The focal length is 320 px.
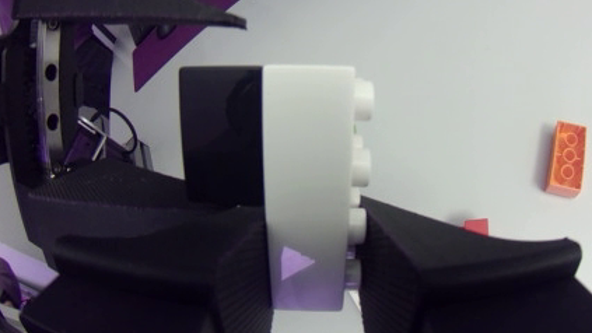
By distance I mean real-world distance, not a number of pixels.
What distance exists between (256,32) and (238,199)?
1.565 ft

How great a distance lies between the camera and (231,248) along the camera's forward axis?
61mm

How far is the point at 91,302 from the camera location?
4.4 centimetres

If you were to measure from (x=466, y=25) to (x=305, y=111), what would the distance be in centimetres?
35.7

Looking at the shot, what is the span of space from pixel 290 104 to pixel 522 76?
313mm

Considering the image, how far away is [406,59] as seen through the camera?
1.130 ft

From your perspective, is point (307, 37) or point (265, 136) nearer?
point (265, 136)

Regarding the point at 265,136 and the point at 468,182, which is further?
the point at 468,182

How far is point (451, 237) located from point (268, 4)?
1.930 ft

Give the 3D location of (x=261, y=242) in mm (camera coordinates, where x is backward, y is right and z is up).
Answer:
(-81, -9, -20)

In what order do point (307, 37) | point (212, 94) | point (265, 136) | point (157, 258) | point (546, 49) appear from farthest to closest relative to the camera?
point (307, 37) > point (546, 49) > point (212, 94) > point (265, 136) > point (157, 258)

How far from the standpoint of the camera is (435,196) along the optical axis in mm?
267

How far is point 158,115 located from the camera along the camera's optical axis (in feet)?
1.809

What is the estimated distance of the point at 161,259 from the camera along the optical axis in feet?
0.168

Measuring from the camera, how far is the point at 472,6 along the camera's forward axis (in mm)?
327

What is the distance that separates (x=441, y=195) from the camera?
26.5 cm

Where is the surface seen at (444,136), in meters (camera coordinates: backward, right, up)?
(-0.285, 0.143, 0.026)

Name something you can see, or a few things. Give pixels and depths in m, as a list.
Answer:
- black brick (220,135): 0.107 m
- white brick (307,149): 0.077 m
